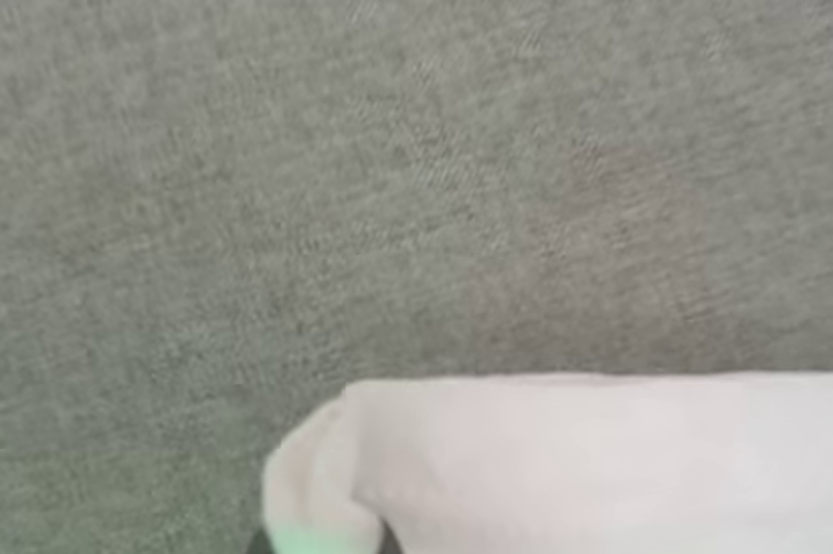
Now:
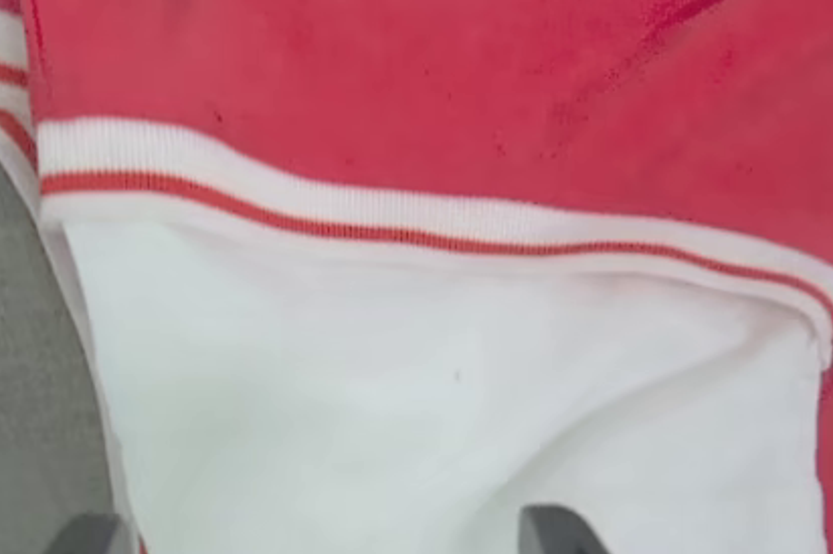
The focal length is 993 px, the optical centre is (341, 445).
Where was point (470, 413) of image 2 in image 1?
out of view
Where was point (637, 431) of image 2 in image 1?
out of view
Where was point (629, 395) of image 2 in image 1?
out of view
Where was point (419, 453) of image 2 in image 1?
out of view
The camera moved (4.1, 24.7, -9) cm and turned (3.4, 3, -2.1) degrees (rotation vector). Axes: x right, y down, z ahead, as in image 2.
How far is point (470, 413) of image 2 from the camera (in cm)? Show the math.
Same point in image 1: out of view, so can't triangulate
Depth ≈ 19.4 cm
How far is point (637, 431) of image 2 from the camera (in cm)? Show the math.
Same point in image 1: out of view, so can't triangulate
Depth ≈ 19.8 cm
